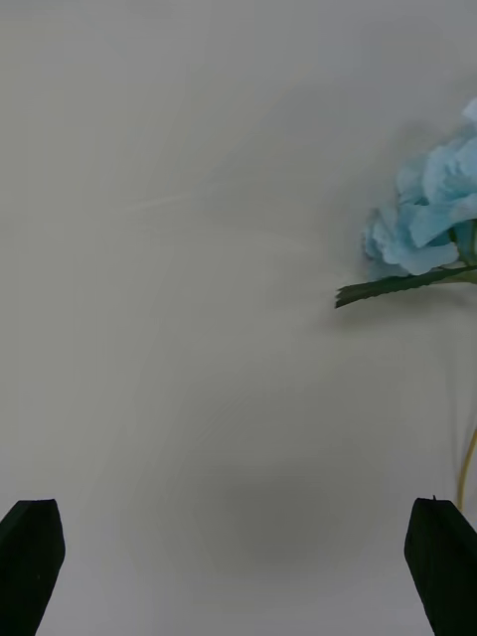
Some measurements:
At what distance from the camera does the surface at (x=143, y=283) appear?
Approximately 225 mm.
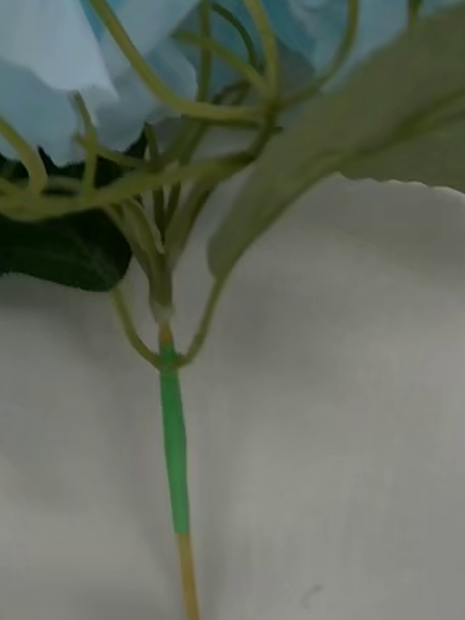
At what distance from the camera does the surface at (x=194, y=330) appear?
Approximately 145 mm.
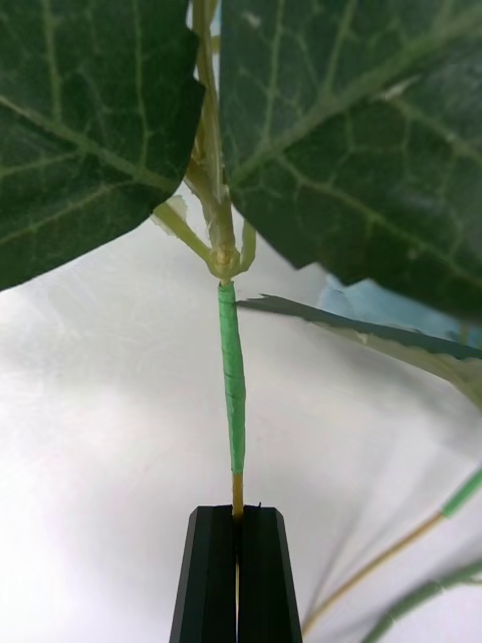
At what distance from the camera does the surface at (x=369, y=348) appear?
Approximately 165 mm.
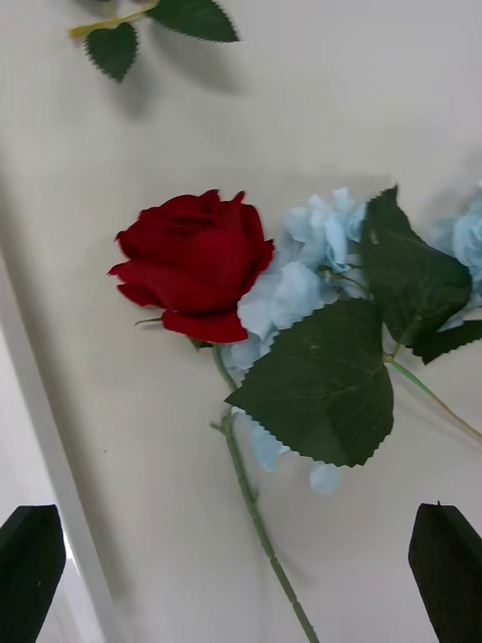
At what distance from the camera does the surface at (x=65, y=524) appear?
Approximately 209 mm.
